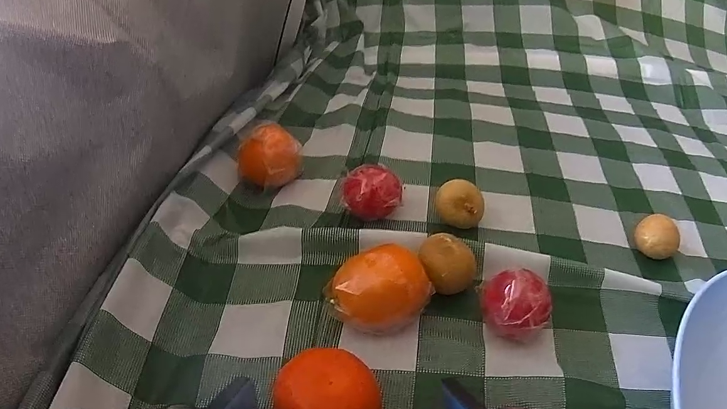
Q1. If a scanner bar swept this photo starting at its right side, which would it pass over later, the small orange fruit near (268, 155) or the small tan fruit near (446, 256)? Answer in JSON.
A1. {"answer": "the small orange fruit"}

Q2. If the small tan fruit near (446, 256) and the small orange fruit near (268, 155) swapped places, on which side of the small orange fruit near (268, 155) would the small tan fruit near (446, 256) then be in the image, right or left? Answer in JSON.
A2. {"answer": "left"}

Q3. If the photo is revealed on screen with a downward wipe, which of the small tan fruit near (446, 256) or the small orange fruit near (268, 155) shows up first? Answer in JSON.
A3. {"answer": "the small orange fruit"}

